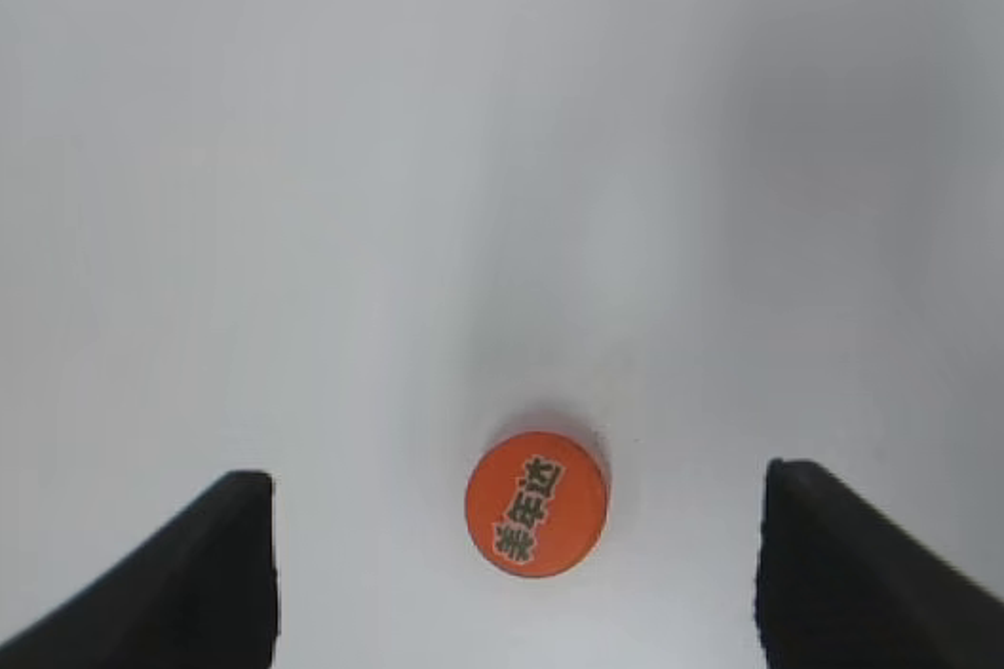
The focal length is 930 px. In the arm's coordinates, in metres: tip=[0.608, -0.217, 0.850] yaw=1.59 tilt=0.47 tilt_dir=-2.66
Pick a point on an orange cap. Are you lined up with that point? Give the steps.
Orange cap: at (535, 493)
Going straight down, the gripper lands at: (589, 465)
Gap right in the picture ≈ -0.010 m
Gap up in the picture ≈ -0.005 m
Picture right, in the arm's axes = (cos(yaw), sin(yaw)) = (cos(1.59), sin(1.59)) = (-0.019, 1.000)
Picture up, in the arm's axes = (-sin(yaw), cos(yaw)) = (-1.000, -0.019)
Move = gap right × picture right + gap up × picture up = -0.010 × (-0.019, 1.000) + (-0.005) × (-1.000, -0.019) = (0.005, -0.010) m
Target = tip + move = (0.608, -0.217) + (0.005, -0.010) = (0.613, -0.227) m
Distance to move = √(0.005² + (-0.010)²) = 0.011 m
Lined up (within 0.02 m)? 0.011 < 0.02, so yes
